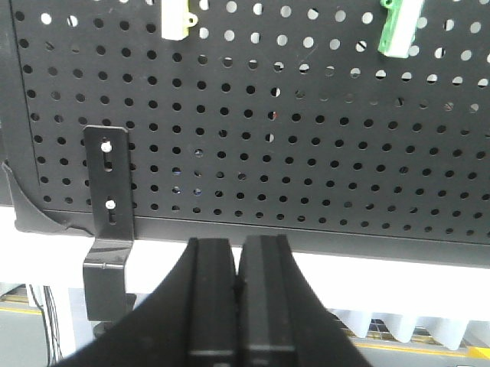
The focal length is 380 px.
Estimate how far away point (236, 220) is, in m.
0.28
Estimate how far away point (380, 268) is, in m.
0.29
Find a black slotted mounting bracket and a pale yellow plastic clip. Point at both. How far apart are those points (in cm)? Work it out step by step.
Black slotted mounting bracket: at (108, 221), depth ≈ 28.2 cm
Pale yellow plastic clip: at (176, 20), depth ≈ 21.1 cm
Gap in the image plane ≈ 13.7 cm
Depth gap = 28.2 − 21.1 = 7.1 cm
Distance = √(gap in the image plane² + depth gap²) = √(13.7² + 7.1²) = 15.4 cm
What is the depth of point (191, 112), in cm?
24.8
